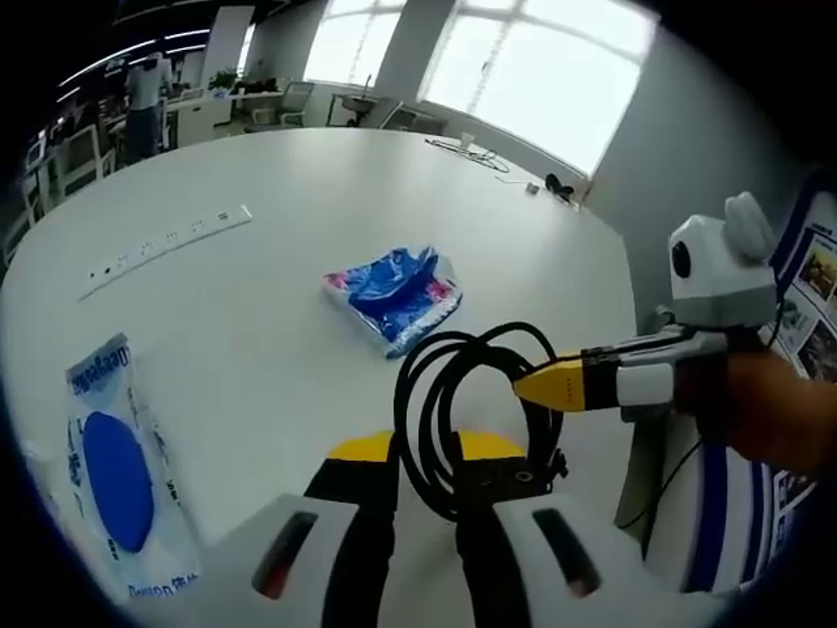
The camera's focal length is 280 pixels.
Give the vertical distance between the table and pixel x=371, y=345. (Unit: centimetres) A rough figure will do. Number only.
0
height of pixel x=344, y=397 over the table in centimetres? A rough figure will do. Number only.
0
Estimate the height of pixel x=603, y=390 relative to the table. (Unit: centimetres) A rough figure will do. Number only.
12
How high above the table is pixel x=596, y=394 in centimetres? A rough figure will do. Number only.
11
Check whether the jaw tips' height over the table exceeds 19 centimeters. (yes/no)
No.
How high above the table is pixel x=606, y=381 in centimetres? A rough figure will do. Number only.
12
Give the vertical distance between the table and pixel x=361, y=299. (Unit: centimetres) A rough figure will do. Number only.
3
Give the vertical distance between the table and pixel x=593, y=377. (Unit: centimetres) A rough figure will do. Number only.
12
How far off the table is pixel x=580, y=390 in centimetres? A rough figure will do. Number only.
11
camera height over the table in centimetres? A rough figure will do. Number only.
20
